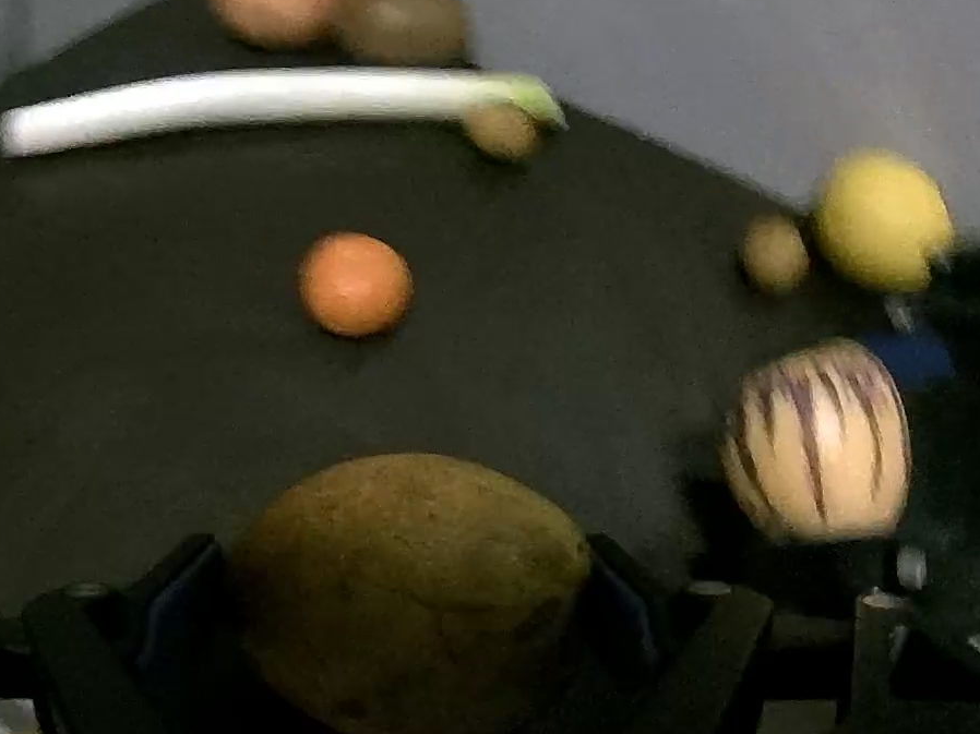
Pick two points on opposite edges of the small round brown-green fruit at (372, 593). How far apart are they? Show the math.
Real span: about 6.1 cm
Opposite edges: (229, 563), (570, 635)
Apparent span = sqrt((570 - 229)^2 + (635 - 563)^2) = 349 px
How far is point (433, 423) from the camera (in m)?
0.255
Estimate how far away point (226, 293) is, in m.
0.285
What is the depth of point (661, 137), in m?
0.360
